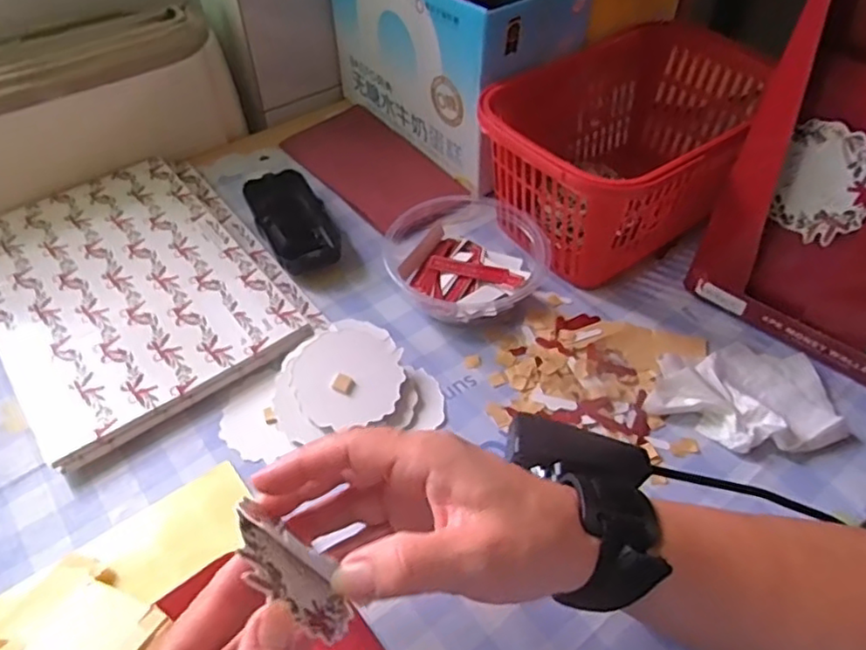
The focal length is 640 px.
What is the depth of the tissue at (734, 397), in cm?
40.4
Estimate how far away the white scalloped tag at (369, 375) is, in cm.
40.8
